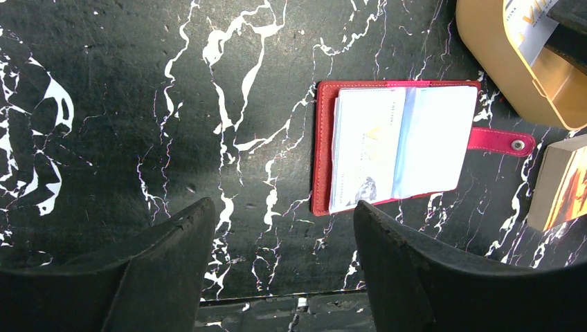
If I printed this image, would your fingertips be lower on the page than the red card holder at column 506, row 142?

yes

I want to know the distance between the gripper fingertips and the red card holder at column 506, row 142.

roughly 9.4 inches

